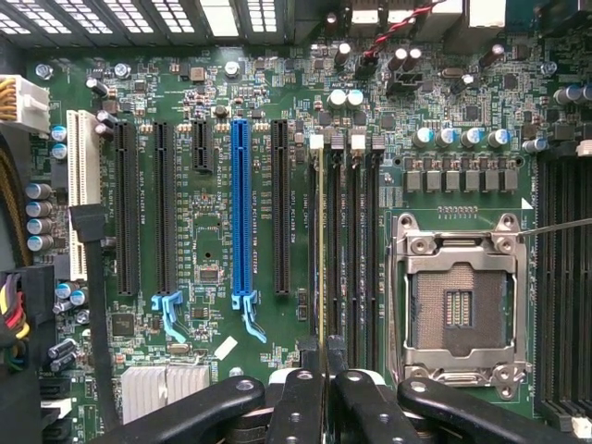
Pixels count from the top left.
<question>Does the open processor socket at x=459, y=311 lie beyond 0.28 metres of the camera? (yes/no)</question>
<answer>no</answer>
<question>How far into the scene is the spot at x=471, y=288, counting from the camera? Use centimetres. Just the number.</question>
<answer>19.5</answer>
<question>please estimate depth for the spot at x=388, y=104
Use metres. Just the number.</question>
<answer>0.194</answer>
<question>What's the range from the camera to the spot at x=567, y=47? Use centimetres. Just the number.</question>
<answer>19.5</answer>
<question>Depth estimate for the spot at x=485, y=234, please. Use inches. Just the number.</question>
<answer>7.6</answer>
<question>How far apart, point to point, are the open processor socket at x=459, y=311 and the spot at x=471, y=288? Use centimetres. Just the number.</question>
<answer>1.4</answer>
